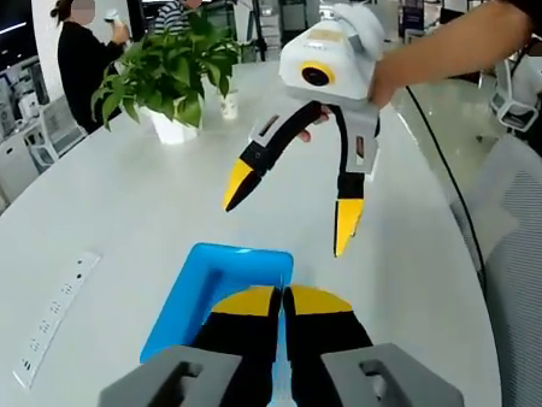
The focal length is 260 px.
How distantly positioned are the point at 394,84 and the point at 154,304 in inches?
15.22

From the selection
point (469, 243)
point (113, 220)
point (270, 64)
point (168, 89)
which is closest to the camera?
point (469, 243)

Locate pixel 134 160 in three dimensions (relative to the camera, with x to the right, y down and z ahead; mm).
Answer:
(-371, -106, 612)

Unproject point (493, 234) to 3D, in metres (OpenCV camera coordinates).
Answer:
(0.321, 0.058, 0.264)

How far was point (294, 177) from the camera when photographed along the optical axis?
473mm

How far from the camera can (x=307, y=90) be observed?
203mm

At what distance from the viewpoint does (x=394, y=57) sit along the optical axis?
0.708 feet

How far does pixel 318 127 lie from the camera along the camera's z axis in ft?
2.083

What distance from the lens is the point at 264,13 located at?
15.635ft

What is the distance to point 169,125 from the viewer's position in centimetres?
61.9

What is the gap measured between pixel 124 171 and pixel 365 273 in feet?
1.932

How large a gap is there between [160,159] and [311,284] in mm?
489

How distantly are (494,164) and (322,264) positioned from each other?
0.304m

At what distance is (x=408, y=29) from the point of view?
401.1 cm

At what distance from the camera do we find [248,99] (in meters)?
0.889

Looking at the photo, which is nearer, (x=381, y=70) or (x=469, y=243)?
(x=381, y=70)

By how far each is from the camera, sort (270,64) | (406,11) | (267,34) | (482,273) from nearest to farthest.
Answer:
(482,273) → (270,64) → (406,11) → (267,34)

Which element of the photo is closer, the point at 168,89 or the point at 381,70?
the point at 381,70

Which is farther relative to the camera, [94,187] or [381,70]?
[94,187]

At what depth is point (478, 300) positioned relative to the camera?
22.3cm

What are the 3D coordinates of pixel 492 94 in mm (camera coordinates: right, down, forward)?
(3961, -1787, 2928)

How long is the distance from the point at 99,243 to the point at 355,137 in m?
0.443

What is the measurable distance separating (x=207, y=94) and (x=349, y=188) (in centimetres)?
99.6
